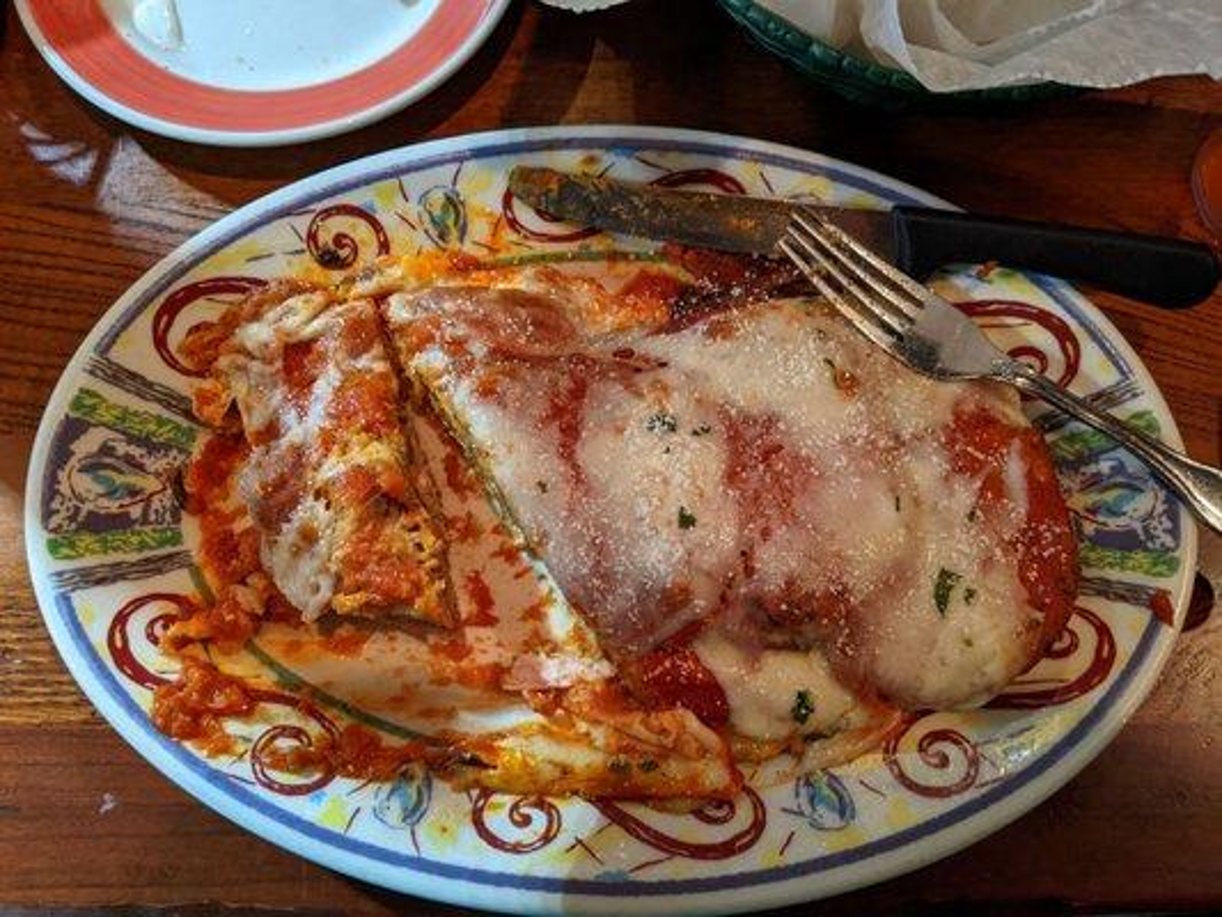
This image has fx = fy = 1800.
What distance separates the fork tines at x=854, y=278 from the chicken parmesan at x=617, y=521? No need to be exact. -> 4 inches.
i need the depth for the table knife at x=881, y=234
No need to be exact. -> 23 inches.
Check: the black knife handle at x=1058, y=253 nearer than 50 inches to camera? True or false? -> True.
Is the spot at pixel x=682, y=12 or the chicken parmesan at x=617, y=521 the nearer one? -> The chicken parmesan at x=617, y=521.
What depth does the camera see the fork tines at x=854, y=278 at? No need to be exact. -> 22 inches.
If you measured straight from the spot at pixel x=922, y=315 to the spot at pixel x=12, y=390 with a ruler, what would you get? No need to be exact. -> 11 inches.
